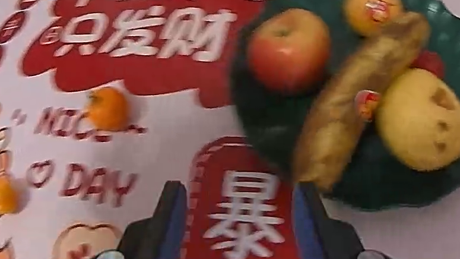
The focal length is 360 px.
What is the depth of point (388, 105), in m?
0.23
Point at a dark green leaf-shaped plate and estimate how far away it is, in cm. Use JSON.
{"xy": [377, 182], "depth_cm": 23.7}
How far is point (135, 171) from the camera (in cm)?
28.8
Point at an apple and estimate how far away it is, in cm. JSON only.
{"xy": [288, 50], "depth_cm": 26.7}
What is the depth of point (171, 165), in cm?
28.8
